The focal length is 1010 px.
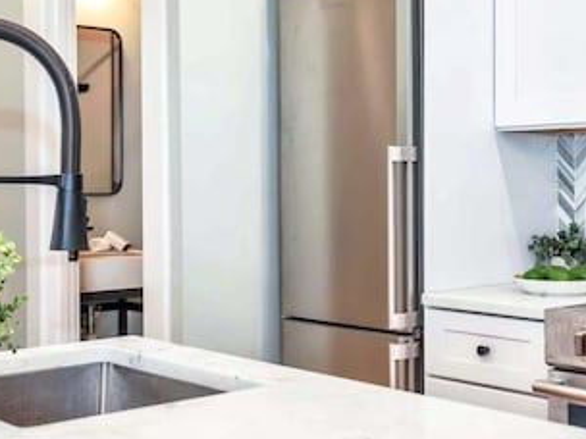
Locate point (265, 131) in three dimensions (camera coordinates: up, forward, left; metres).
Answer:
(0.29, 3.37, 0.09)

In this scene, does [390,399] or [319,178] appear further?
[319,178]

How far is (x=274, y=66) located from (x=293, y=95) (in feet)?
0.56

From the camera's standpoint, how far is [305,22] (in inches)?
127

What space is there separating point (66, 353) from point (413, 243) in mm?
1267

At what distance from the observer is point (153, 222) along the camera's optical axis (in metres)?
3.22

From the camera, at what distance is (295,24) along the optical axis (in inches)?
128

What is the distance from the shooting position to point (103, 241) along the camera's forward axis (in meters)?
4.77

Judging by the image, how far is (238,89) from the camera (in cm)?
329

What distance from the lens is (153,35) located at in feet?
10.6

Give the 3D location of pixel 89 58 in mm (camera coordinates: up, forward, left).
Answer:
(792, 5107, 991)

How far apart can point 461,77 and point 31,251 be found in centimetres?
183

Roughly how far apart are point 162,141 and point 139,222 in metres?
2.04

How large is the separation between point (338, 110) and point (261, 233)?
1.69 ft

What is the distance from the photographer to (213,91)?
3.22 metres

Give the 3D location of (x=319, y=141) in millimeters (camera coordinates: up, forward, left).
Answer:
(244, 3177, -83)

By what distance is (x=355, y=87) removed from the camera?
3051 mm

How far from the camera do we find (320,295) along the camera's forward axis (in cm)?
318

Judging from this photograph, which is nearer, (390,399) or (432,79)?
(390,399)

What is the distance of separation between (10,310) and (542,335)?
1.56 metres
